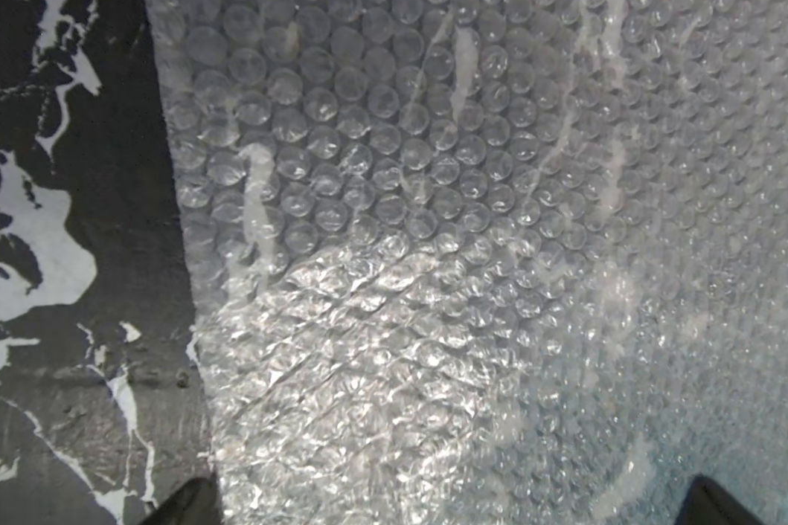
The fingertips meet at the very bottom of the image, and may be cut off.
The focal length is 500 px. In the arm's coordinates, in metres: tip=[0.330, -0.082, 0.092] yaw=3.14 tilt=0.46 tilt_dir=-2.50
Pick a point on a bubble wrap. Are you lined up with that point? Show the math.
Bubble wrap: at (536, 30)
Spot straight below the gripper: (366, 341)
Offset right in the image ≈ 0.060 m
Offset up in the image ≈ 0.094 m
Image right, in the arm's axes = (cos(yaw), sin(yaw)) = (cos(3.14), sin(3.14)) = (-1.000, 0.002)
Image up, in the arm's axes = (-sin(yaw), cos(yaw)) = (-0.002, -1.000)
Move = offset right × image right + offset up × image up = 0.060 × (-1.000, 0.002) + 0.094 × (-0.002, -1.000) = (-0.060, -0.094) m
Goal = tip + move = (0.330, -0.082) + (-0.060, -0.094) = (0.270, -0.176) m
Length of the move = √((-0.060)² + (-0.094)²) = 0.112 m
Lined up (within 0.02 m)? 0.112 ≥ 0.02, so no
